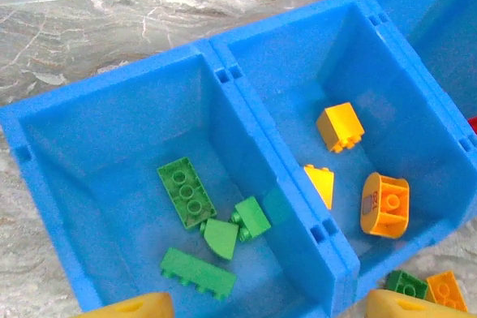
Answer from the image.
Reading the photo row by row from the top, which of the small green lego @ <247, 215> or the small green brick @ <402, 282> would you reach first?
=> The small green lego.
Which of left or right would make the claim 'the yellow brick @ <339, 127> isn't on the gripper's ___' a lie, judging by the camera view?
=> Right.
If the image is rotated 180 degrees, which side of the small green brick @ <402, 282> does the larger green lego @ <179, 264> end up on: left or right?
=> Right.
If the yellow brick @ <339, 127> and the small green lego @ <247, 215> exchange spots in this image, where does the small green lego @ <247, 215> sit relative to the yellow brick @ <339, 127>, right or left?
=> Right.
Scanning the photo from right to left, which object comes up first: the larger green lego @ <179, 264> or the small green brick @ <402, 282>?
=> The small green brick.
